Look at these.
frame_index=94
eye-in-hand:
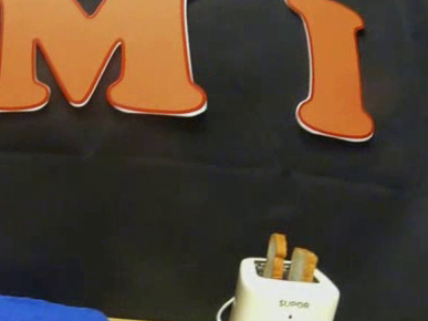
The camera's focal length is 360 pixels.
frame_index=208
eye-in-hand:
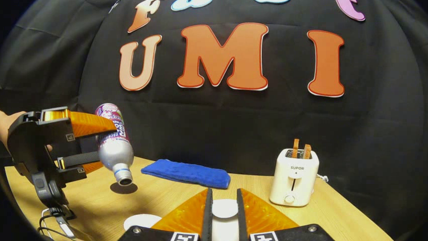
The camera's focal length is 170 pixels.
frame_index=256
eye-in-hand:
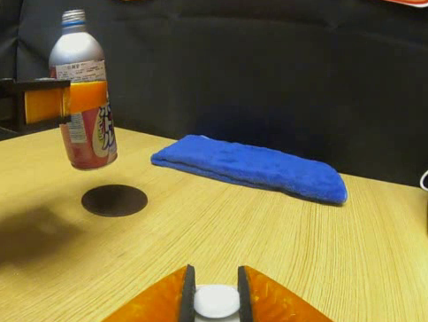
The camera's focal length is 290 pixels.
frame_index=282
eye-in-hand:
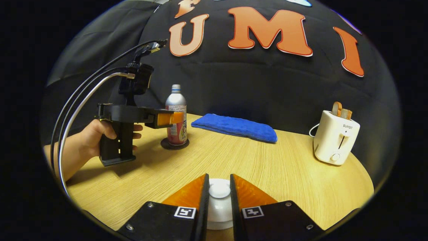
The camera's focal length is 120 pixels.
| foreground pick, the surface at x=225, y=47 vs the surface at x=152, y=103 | the surface at x=225, y=47 |
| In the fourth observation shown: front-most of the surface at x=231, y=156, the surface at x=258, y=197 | the surface at x=258, y=197 |
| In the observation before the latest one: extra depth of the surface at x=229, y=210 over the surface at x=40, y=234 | 110 mm |
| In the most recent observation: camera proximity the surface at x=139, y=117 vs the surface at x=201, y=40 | the surface at x=139, y=117 |
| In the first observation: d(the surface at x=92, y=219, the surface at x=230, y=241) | 237 mm |
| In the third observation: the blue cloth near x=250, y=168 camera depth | 511 mm |
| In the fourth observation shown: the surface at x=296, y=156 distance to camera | 307 mm |
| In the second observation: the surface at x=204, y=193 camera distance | 136 mm |
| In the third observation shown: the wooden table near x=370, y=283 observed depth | 250 mm |
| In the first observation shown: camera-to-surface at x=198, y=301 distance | 585 mm |
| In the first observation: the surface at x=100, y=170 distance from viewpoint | 561 mm |
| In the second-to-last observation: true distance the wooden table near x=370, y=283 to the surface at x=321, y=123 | 378 mm |
